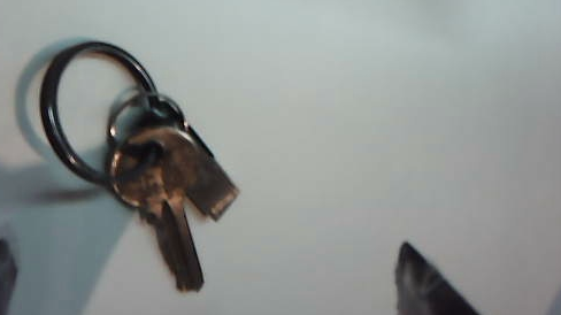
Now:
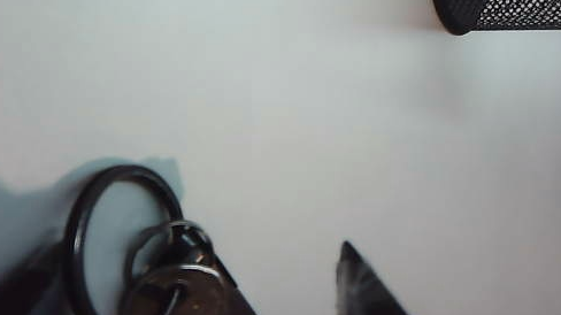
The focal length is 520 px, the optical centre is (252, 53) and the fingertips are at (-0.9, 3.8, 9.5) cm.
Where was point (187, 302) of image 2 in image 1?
[165, 160]
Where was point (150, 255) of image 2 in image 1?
[132, 124]
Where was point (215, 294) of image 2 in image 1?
[189, 155]
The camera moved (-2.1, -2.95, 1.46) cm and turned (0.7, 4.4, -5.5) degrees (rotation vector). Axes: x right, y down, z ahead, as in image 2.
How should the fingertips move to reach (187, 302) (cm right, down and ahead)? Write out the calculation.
In image 1: (165, 160)
Lens distortion: small
Without the rotation = (165, 160) rotated by (-0.7, -4.4, 5.5) degrees = (113, 158)
Shift in y = 158 - 302 = -144 px
Pixels from centre = 158 - 53 = 105 px
Depth = (focal length * move down - pixels from centre * move ahead) / shift = (520 * (-2.95) - 105 * 1.46) / (-144) = (-1534 - 153.3) / (-144) = -1687.3 / (-144) = 11.7 cm
Right of the camera = (x - centre x) * depth / focal length = (187 - 252) * 11.7 / 520 = -1.5 cm
Down from the camera = (y - centre y) * depth / focal length = (302 - 53) * 11.7 / 520 = 5.6 cm
From the fingertips = (right, down, depth) - fingertips = (-1.5, 5.6, 11.7) - (-0.9, 3.8, 9.5) = (-0.6, 1.8, 2.2) cm
Between the fingers? no
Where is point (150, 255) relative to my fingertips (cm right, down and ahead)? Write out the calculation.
In image 1: (132, 124)
Lens distortion: small
Without the rotation = (132, 124) rotated by (-0.7, -4.4, 5.5) degrees = (82, 118)
Shift in y = 118 - 255 = -137 px
Pixels from centre = 118 - 53 = 65 px
Depth = (focal length * move down - pixels from centre * move ahead) / shift = (520 * (-2.95) - 65 * 1.46) / (-137) = (-1534 - 94.9) / (-137) = -1628.9 / (-137) = 11.9 cm
Right of the camera = (x - centre x) * depth / focal length = (150 - 252) * 11.9 / 520 = -2.3 cm
Down from the camera = (y - centre y) * depth / focal length = (255 - 53) * 11.9 / 520 = 4.6 cm
From the fingertips = (right, down, depth) - fingertips = (-2.3, 4.6, 11.9) - (-0.9, 3.8, 9.5) = (-1.4, 0.8, 2.4) cm
Between the fingers? no
